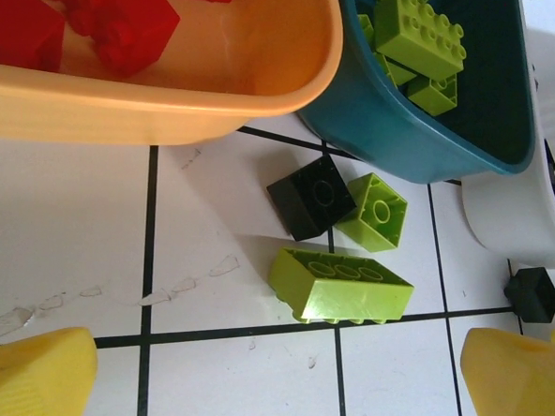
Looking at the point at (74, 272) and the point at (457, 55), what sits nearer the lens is the point at (74, 272).
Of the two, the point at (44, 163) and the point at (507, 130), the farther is the point at (507, 130).
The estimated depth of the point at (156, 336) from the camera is 14.5 centimetres.
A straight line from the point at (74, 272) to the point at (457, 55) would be 25.0 centimetres long.
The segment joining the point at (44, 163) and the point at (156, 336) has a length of 7.9 centimetres.
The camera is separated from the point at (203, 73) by 18.0 centimetres.
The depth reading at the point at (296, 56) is 15.8 centimetres.
